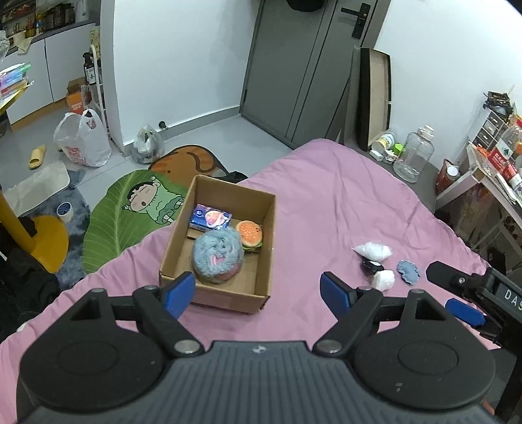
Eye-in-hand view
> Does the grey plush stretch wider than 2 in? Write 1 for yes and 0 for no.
1
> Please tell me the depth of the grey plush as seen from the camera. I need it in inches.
Depth: 14.4 in.
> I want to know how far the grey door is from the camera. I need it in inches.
47.3 in.
